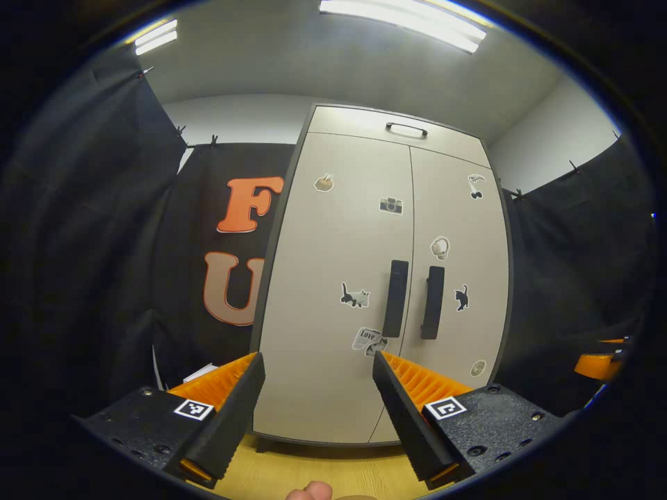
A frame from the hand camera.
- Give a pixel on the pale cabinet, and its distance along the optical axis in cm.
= <363, 278>, 40.3 cm
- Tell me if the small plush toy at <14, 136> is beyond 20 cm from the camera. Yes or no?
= small plush toy not visible
